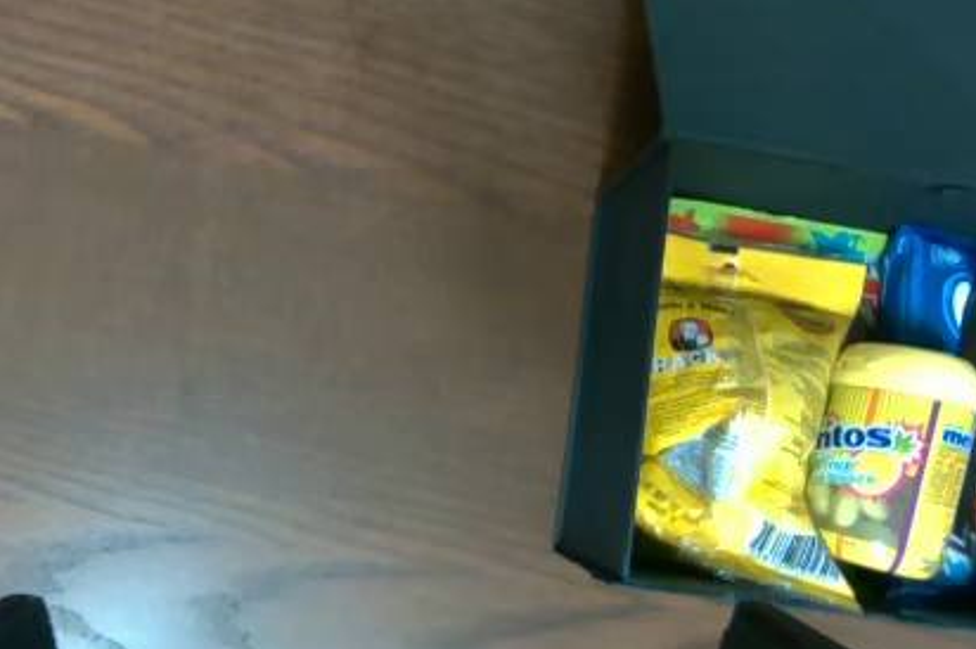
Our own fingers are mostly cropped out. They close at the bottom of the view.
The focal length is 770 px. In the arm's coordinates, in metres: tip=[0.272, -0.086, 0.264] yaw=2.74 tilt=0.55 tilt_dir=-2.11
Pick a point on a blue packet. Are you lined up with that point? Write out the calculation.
Blue packet: at (929, 264)
Spot straight below the gripper: (327, 490)
Gap right in the picture: about 0.278 m
Gap up in the picture: about 0.110 m
Picture right, in the arm's axes = (cos(yaw), sin(yaw)) = (cos(2.74), sin(2.74)) = (-0.920, 0.391)
Picture up, in the arm's axes = (-sin(yaw), cos(yaw)) = (-0.391, -0.920)
Move = gap right * picture right + gap up * picture up = 0.278 * (-0.920, 0.391) + 0.110 * (-0.391, -0.920) = (-0.299, 0.007) m
New position = tip + move = (0.272, -0.086) + (-0.299, 0.007) = (-0.027, -0.079) m
Distance to move = sqrt((-0.299)^2 + 0.007^2) = 0.299 m
Lined up (within 0.02 m)? 0.299 >= 0.02, so no
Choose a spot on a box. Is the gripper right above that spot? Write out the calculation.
Box: at (865, 107)
Spot straight below the gripper: (327, 490)
Gap right in the picture: about 0.226 m
Gap up in the picture: about 0.169 m
Picture right, in the arm's axes = (cos(yaw), sin(yaw)) = (cos(2.74), sin(2.74)) = (-0.920, 0.391)
Picture up, in the arm's axes = (-sin(yaw), cos(yaw)) = (-0.391, -0.920)
Move = gap right * picture right + gap up * picture up = 0.226 * (-0.920, 0.391) + 0.169 * (-0.391, -0.920) = (-0.274, -0.067) m
New position = tip + move = (0.272, -0.086) + (-0.274, -0.067) = (-0.002, -0.153) m
Distance to move = sqrt((-0.274)^2 + (-0.067)^2) = 0.282 m
Lined up (within 0.02 m)? 0.282 >= 0.02, so no
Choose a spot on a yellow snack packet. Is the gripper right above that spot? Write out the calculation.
Yellow snack packet: at (756, 306)
Spot straight below the gripper: (327, 490)
Gap right in the picture: about 0.188 m
Gap up in the picture: about 0.085 m
Picture right, in the arm's axes = (cos(yaw), sin(yaw)) = (cos(2.74), sin(2.74)) = (-0.920, 0.391)
Picture up, in the arm's axes = (-sin(yaw), cos(yaw)) = (-0.391, -0.920)
Move = gap right * picture right + gap up * picture up = 0.188 * (-0.920, 0.391) + 0.085 * (-0.391, -0.920) = (-0.206, -0.005) m
New position = tip + move = (0.272, -0.086) + (-0.206, -0.005) = (0.066, -0.091) m
Distance to move = sqrt((-0.206)^2 + (-0.005)^2) = 0.206 m
Lined up (within 0.02 m)? 0.206 >= 0.02, so no
